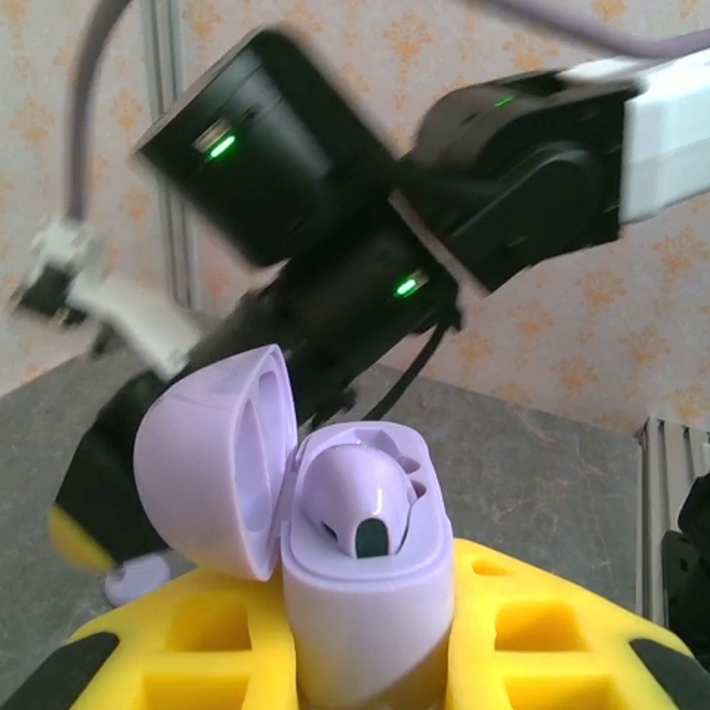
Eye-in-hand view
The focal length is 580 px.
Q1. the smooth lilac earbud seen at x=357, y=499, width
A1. 1.3 cm.

